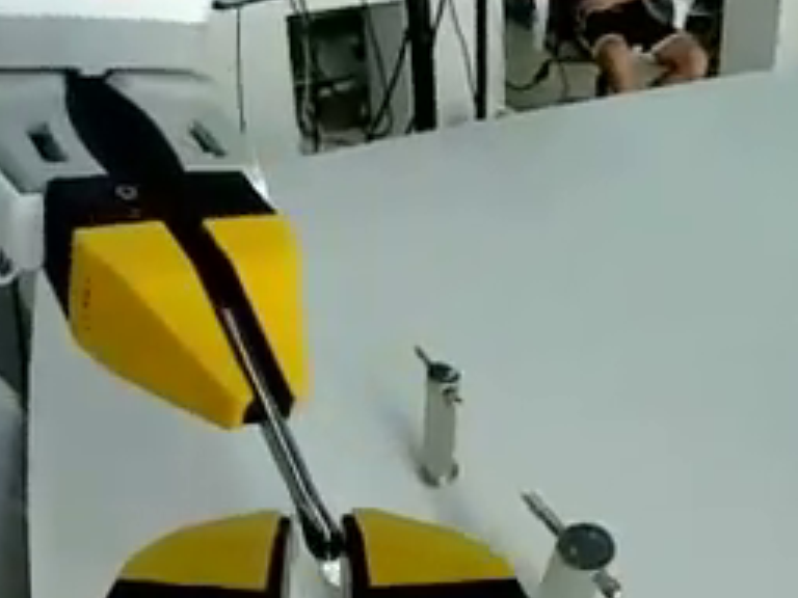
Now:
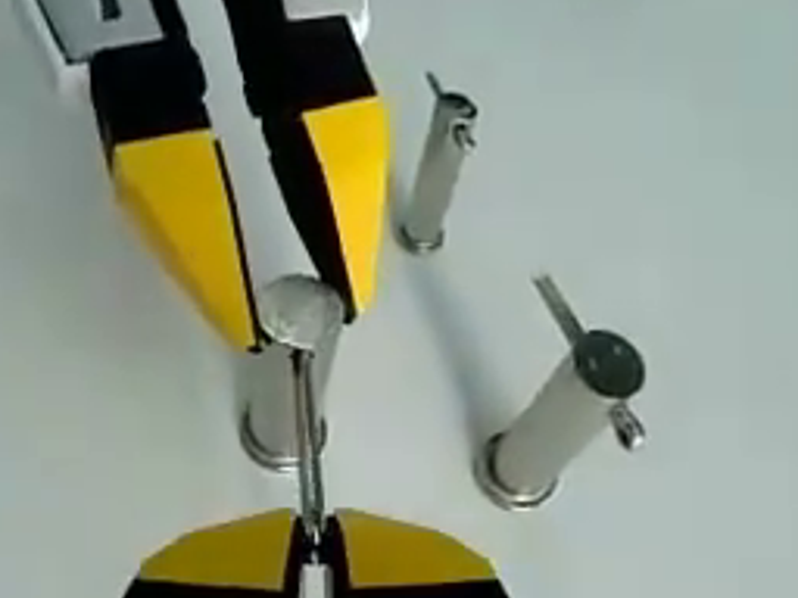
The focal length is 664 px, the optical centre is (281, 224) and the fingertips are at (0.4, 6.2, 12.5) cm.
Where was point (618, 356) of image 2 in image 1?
[593, 540]
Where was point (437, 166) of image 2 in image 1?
[438, 421]
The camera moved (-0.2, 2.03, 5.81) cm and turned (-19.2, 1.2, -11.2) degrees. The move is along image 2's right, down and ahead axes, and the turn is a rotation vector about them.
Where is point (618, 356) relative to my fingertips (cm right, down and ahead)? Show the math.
Match in image 1: (593, 540)
Lens distortion: significant, but it mostly cancels in the depth
With the camera's turn undone = (593, 540) rotated by (19.2, -1.2, 11.2) degrees = (506, 342)
Disparity in x = 506 − 618 = -112 px
Pixels from centre = 506 − 281 = 225 px
Depth = (focal length × move right − pixels from centre × move ahead) / disparity = (664 × (-0.2) − 225 × 5.81) / (-112) = (-132.8 − 1307.25) / (-112) = -1440.05 / (-112) = 12.9 cm
Right of the camera ≈ 7.3 cm
Down from the camera ≈ 2.9 cm
Offset = (right, down, depth) − fingertips = (7.3, 2.9, 12.9) − (0.4, 6.2, 12.5) = (6.9, -3.3, 0.4) cm
Between the fingers? no
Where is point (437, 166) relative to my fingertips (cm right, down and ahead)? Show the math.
Match in image 1: (438, 421)
Lens distortion: too large to triangulate
Depth by eye ≈ 20.8 cm
Right of the camera = (x − centre x) × depth / focal length = (437 − 281) × 20.8 / 664 = 4.9 cm
Down from the camera = (y − centre y) × depth / focal length = (166 − 224) × 20.8 / 664 = -1.8 cm
Offset = (right, down, depth) − fingertips = (4.9, -1.8, 20.8) − (0.4, 6.2, 12.5) = (4.5, -8.0, 8.3) cm
Between the fingers? no
